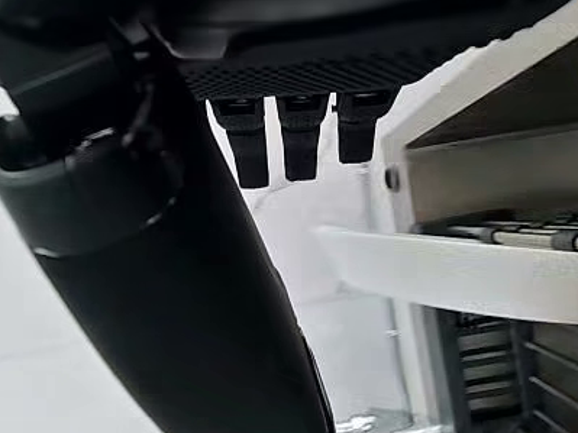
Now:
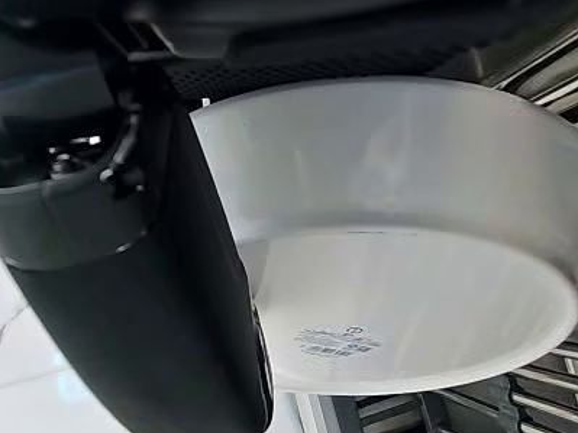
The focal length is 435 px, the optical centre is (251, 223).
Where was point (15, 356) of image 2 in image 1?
hidden
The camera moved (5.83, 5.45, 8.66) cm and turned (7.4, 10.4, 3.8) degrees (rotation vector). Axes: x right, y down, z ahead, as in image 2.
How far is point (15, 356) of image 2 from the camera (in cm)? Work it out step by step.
Match in image 1: hidden, so can't triangulate
Estimated depth ≈ 49.2 cm
